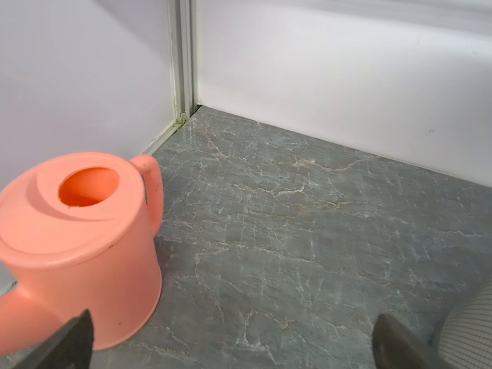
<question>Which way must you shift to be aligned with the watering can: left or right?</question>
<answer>left</answer>
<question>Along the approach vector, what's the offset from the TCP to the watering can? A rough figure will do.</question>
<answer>8 centimetres</answer>
